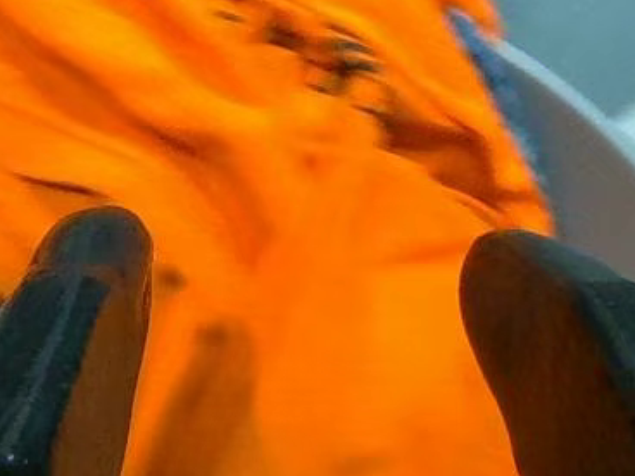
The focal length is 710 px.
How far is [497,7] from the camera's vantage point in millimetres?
357

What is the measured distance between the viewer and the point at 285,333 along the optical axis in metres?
0.163

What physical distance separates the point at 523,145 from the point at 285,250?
174 mm

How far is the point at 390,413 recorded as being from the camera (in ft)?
0.547

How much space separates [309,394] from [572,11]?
0.291 m

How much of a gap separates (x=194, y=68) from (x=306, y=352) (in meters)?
0.087

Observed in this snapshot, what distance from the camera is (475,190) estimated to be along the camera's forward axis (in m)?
0.260

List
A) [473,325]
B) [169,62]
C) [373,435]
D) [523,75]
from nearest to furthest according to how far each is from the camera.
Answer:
[473,325] → [373,435] → [169,62] → [523,75]

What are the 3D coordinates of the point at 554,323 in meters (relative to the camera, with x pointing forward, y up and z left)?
(0.082, -0.010, -0.027)

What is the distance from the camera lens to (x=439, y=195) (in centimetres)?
21.6

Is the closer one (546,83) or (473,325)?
(473,325)

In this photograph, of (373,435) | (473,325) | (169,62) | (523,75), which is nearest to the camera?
(473,325)

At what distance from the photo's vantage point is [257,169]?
0.600ft

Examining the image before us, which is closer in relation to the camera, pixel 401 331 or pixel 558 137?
pixel 401 331

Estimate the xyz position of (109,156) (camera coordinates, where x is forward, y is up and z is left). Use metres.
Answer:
(0.179, 0.021, 0.054)

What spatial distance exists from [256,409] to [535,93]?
22.7 centimetres

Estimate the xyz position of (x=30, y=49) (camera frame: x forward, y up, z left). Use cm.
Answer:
(18.0, 5.0, 7.7)

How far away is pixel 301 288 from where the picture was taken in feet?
0.562

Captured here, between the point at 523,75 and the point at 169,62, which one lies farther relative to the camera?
the point at 523,75

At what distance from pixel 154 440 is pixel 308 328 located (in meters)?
0.043

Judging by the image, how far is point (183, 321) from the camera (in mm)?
163

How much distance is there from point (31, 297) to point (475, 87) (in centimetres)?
22.9

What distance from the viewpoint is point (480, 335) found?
0.354 ft
